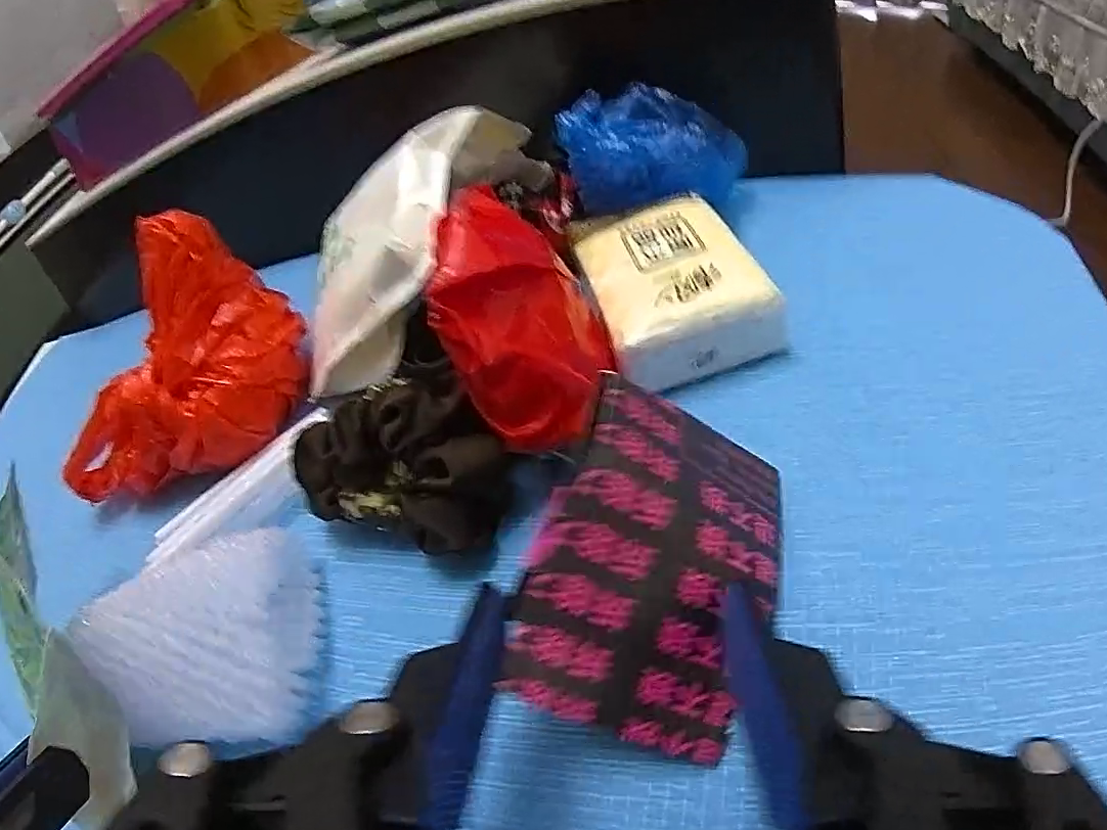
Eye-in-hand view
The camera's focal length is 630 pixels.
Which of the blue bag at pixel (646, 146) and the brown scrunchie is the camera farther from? The blue bag
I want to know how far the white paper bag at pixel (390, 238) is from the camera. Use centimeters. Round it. 17 centimetres
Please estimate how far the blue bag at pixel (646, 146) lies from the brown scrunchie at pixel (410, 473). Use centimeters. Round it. 14 centimetres
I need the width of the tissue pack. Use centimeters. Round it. 5 centimetres
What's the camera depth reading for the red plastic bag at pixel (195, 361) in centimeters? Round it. 19 centimetres
